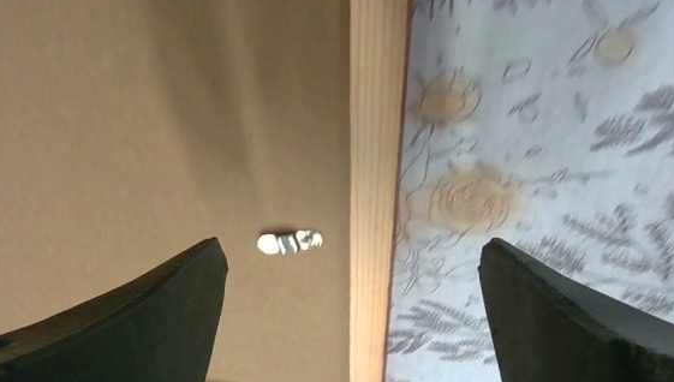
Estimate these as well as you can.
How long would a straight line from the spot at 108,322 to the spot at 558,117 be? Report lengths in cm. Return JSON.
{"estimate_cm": 12.9}

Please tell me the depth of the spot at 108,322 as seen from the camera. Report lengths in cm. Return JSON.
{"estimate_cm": 8.6}

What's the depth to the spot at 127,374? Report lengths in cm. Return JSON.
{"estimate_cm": 8.8}

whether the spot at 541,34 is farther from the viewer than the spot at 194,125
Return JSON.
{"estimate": false}

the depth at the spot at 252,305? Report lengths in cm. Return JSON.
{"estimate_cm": 23.0}

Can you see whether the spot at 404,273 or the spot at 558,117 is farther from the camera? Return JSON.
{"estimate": "spot at 404,273"}

